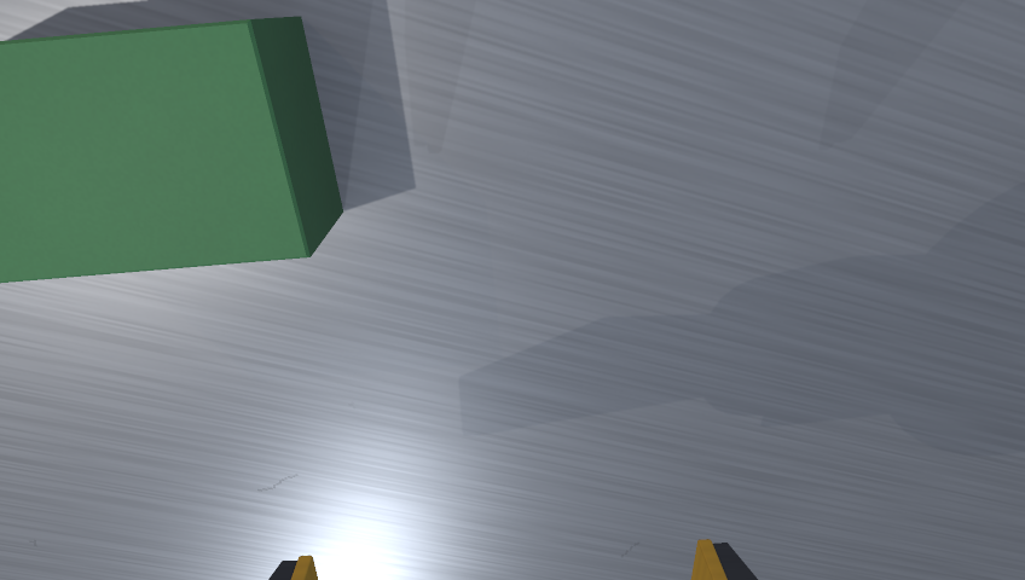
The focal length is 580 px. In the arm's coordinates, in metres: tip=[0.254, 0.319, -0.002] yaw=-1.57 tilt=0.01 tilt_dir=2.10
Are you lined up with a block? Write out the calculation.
Block: at (161, 150)
Spot straight below the gripper: (504, 423)
Error right in the image ≈ -0.051 m
Error up in the image ≈ 0.074 m
Image right, in the arm's axes = (cos(yaw), sin(yaw)) = (cos(-1.57), sin(-1.57)) = (0.001, -1.000)
Image up, in the arm's axes = (-sin(yaw), cos(yaw)) = (1.000, 0.001)
Move = error right × image right + error up × image up = -0.051 × (0.001, -1.000) + 0.074 × (1.000, 0.001) = (0.074, 0.051) m
New position = tip + move = (0.254, 0.319) + (0.074, 0.051) = (0.328, 0.370) m
Distance to move = √(0.074² + 0.051²) = 0.090 m
Lined up (within 0.02 m)? 0.090 ≥ 0.02, so no
